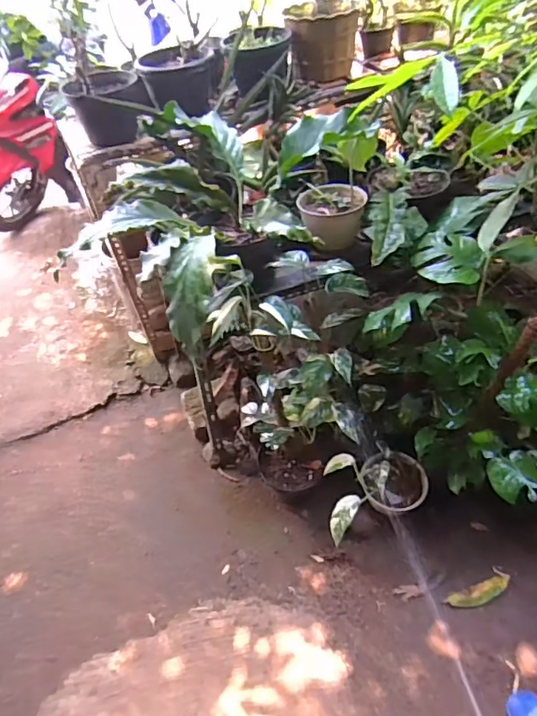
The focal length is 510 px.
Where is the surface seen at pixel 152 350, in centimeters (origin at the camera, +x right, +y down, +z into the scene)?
(-49.0, -3.3, 215.9)

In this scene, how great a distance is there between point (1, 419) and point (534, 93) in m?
2.121

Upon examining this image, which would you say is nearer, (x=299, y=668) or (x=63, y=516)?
(x=299, y=668)

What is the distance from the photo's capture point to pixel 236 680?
54.14 inches

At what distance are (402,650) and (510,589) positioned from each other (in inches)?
14.44

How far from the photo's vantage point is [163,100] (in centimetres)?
162.0

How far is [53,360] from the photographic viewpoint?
233.6cm

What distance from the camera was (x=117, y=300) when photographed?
250.3cm

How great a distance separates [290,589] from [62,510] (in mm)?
844

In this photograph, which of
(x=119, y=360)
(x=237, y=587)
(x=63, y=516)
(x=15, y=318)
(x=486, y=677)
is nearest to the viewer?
(x=486, y=677)

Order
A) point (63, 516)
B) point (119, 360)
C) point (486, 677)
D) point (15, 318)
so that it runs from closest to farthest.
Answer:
point (486, 677), point (63, 516), point (119, 360), point (15, 318)

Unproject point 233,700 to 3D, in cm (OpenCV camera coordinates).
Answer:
(-9.2, 89.3, 133.8)

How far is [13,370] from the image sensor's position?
2.327 metres

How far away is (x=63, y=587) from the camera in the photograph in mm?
1609

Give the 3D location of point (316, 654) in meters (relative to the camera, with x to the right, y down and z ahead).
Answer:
(0.130, 0.810, 1.402)

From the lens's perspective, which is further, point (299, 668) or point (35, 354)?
point (35, 354)

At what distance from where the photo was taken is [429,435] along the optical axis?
1384 millimetres

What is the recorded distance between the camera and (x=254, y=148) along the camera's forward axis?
5.225 ft

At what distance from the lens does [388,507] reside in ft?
5.094

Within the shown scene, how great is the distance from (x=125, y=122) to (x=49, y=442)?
122.5 cm

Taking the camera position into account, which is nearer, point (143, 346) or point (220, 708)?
point (220, 708)

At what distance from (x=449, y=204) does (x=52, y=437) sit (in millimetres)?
1673

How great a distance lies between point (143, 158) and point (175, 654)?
1.447 m
